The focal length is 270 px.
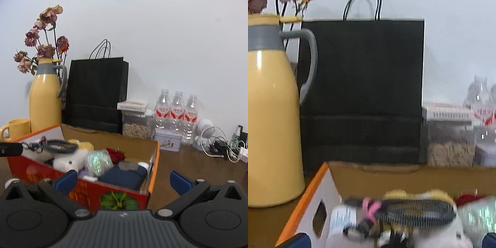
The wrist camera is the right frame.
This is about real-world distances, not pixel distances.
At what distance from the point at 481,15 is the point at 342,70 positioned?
0.39 m

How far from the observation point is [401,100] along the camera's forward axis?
1.750 feet

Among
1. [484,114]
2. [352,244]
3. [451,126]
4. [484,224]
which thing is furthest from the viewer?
[484,114]

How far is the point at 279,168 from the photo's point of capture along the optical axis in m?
0.41

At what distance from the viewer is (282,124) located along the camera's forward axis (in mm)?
411

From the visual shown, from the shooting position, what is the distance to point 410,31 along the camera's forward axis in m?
0.51

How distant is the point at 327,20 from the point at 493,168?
42.4 centimetres

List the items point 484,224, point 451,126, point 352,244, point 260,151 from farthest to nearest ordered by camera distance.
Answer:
1. point 451,126
2. point 260,151
3. point 484,224
4. point 352,244

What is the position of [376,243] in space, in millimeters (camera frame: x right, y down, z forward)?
(3, 103, 217)

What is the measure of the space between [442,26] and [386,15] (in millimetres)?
138

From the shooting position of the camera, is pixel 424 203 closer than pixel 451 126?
Yes

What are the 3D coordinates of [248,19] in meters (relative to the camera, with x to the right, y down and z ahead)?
(-0.203, -0.177, 0.387)

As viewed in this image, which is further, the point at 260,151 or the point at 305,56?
the point at 305,56

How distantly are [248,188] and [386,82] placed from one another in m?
0.32

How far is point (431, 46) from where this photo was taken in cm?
63.3

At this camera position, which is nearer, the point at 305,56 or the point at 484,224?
the point at 484,224

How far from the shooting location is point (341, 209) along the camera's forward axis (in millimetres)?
269

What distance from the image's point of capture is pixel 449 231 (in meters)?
0.25

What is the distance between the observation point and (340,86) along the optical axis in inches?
21.16

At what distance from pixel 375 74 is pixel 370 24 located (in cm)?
10.4

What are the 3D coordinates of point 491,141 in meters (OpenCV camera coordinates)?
(0.292, 0.036, 0.614)

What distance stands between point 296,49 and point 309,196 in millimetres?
419

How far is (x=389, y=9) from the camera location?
0.62m
